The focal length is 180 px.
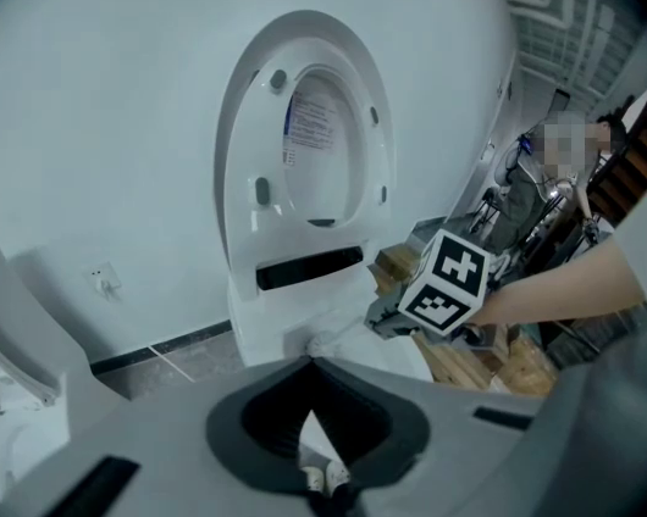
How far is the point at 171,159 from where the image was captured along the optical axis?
0.873 feet

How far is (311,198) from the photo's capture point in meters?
0.402

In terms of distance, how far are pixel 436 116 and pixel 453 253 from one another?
0.926 meters

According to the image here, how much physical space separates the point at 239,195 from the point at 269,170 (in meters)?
0.056

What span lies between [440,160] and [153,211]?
1339mm

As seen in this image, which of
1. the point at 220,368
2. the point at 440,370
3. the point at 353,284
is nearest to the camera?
the point at 353,284

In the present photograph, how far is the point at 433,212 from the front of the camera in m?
1.437

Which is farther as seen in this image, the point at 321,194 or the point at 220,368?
the point at 220,368

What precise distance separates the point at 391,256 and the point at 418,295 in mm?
1056

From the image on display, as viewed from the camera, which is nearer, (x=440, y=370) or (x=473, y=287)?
(x=473, y=287)

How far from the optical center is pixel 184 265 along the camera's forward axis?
1.379ft

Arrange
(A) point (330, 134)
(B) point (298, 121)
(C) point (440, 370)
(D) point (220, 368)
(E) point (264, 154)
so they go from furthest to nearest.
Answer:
(C) point (440, 370) → (D) point (220, 368) → (A) point (330, 134) → (B) point (298, 121) → (E) point (264, 154)

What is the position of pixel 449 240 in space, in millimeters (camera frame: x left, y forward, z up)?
(-131, 172, 19)

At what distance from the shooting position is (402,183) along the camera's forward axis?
842 millimetres

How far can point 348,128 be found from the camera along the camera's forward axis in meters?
0.366

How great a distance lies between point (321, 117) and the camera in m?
0.331

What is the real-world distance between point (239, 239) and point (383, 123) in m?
0.401

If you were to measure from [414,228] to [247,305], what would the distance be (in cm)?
136.4

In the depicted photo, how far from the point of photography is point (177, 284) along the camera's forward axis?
1.429 feet

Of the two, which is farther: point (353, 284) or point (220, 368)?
point (220, 368)

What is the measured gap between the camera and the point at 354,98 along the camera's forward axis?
12.23 inches

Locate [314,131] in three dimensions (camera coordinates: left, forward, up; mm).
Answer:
(16, 336, 261)

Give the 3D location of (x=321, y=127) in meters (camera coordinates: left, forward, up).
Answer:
(0.001, 0.341, 0.274)
